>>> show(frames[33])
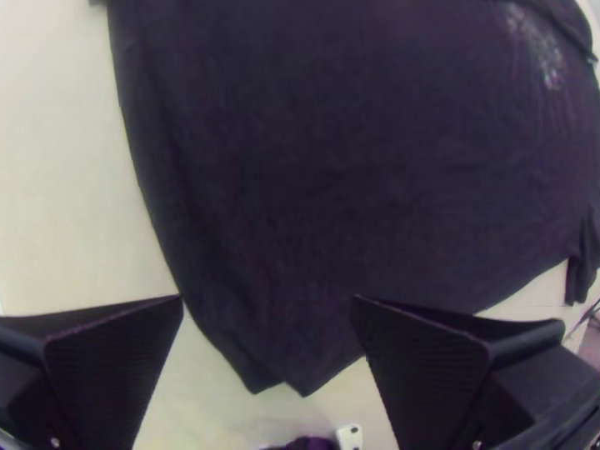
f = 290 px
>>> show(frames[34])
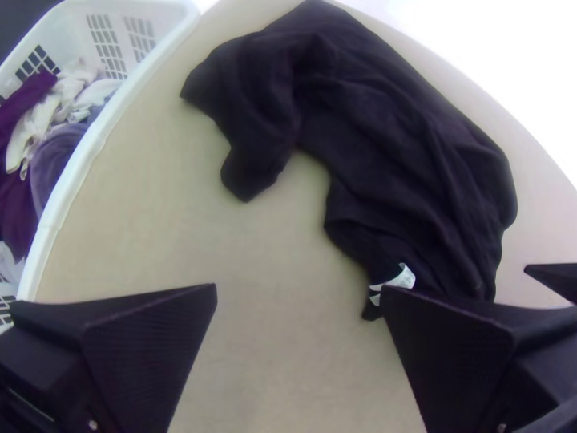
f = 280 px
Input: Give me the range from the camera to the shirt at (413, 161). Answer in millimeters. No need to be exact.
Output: 237
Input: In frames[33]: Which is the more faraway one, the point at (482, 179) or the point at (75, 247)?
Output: point at (482, 179)
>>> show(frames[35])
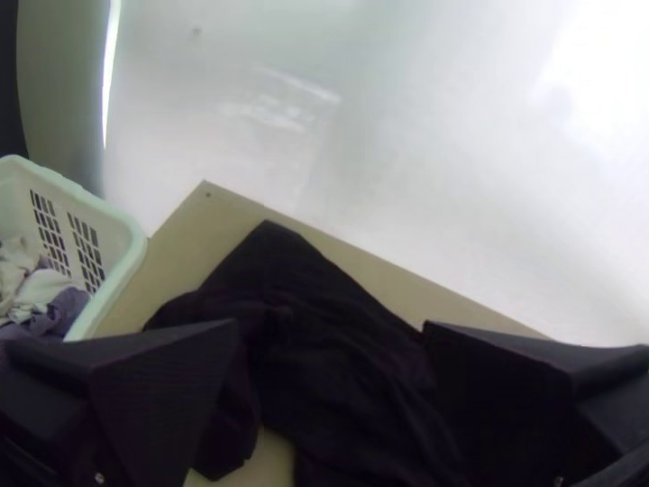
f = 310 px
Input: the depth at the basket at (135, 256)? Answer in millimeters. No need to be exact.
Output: 308
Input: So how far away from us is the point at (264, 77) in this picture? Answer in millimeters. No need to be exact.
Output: 437
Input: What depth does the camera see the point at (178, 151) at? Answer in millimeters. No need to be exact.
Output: 564
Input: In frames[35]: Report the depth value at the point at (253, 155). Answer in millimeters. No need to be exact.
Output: 538
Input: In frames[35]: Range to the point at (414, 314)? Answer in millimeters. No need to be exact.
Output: 419
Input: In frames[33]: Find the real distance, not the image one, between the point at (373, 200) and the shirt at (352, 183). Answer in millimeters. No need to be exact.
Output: 19
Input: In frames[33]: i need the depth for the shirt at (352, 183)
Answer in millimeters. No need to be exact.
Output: 187
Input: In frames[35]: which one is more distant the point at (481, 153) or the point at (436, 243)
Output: point at (436, 243)
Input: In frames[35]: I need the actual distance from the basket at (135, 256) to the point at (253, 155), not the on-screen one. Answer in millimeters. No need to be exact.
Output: 301
